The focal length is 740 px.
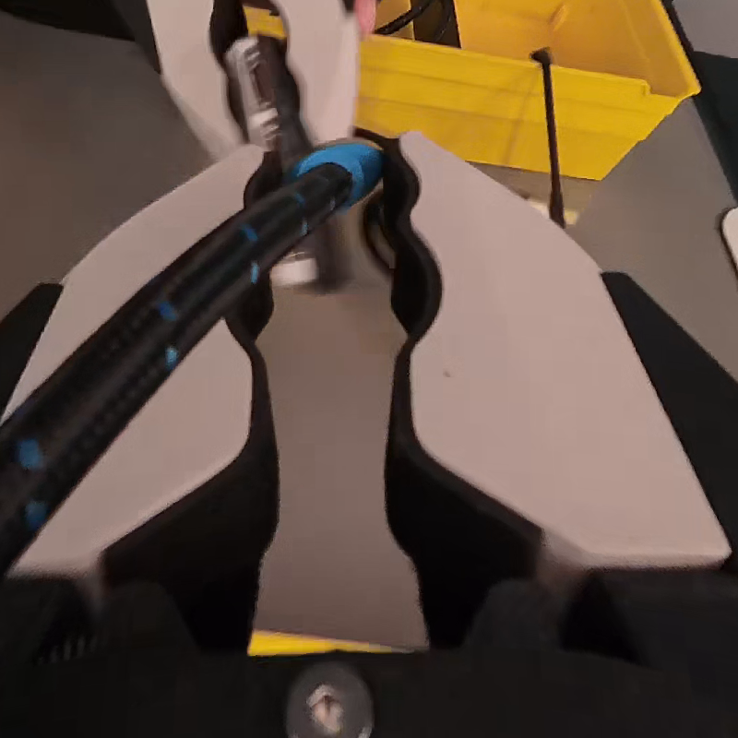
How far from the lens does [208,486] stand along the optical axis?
74 mm

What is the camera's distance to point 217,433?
0.078 metres

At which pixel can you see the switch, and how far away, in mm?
(254,87), 238 mm

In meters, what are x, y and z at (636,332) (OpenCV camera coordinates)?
(0.031, -0.006, 0.090)

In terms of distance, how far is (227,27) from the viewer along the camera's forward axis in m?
0.253

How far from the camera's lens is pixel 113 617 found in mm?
65

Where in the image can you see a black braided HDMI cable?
(124,347)

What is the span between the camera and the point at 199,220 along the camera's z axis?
0.340 ft

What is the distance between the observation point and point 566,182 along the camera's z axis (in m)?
0.515

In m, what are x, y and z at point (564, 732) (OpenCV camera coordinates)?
(0.013, 0.023, 0.057)

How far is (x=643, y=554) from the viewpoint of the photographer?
0.232 feet

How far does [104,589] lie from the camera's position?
0.224 feet

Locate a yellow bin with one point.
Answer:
[508,87]
